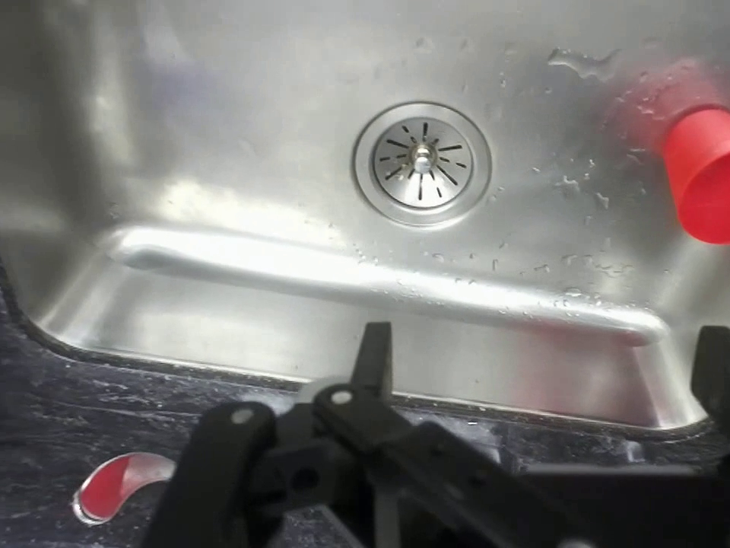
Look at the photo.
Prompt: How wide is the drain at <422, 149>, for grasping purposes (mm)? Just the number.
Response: 109

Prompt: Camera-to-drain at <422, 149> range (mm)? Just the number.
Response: 444

